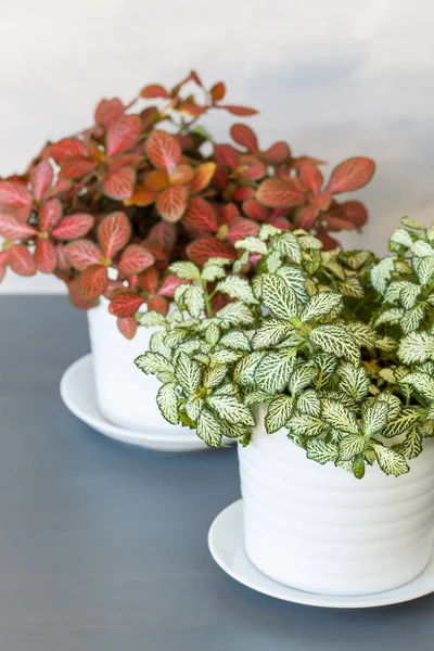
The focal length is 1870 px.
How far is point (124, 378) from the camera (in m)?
1.32
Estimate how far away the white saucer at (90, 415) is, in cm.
133.7
